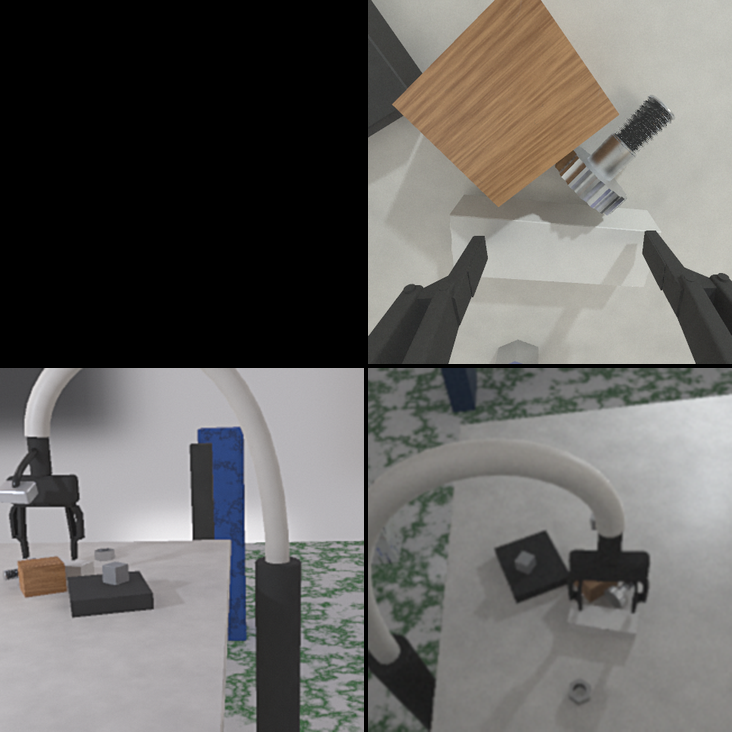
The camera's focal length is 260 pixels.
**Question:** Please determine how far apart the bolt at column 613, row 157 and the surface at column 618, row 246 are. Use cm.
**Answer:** 6 centimeters

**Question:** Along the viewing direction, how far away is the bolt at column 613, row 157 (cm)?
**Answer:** 14 centimeters

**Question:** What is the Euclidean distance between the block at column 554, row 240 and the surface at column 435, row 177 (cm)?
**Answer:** 9 centimeters

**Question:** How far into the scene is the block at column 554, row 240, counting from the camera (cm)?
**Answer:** 17 centimeters

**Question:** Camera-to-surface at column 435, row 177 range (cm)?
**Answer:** 18 centimeters

